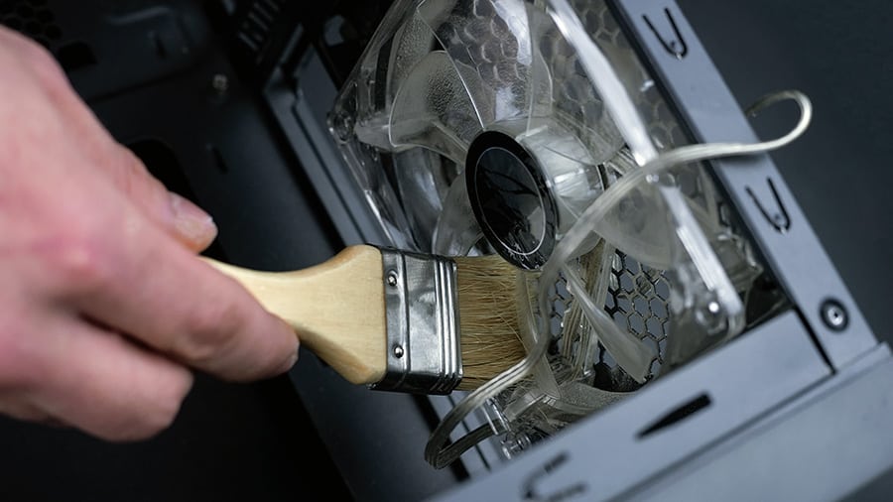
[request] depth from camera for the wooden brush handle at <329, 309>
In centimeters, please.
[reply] 43.6 cm, roughly.
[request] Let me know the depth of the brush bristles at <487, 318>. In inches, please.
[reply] The depth is 18.8 in.
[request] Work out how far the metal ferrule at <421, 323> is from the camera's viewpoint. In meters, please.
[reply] Around 0.459 m.
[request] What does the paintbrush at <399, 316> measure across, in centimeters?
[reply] Best guess: 3.8 cm.
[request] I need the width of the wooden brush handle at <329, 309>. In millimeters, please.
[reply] Just about 32 mm.
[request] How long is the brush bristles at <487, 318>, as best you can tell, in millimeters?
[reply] 36 mm end to end.
